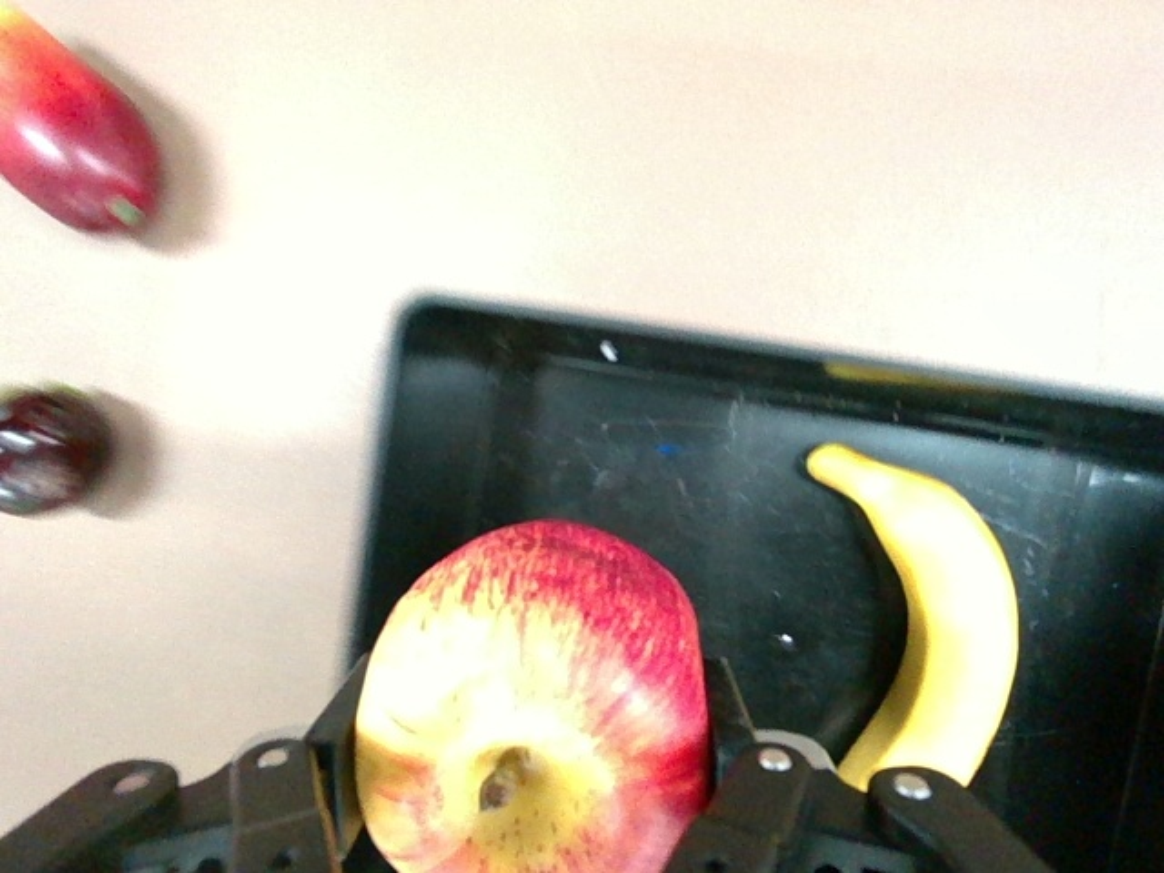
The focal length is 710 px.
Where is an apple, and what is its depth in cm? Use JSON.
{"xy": [531, 717], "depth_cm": 11.1}
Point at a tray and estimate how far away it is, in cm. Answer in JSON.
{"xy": [661, 437], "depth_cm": 31.5}
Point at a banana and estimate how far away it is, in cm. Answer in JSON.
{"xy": [939, 717], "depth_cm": 26.1}
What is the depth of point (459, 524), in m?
0.309
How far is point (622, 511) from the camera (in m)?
0.319
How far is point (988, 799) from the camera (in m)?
0.302
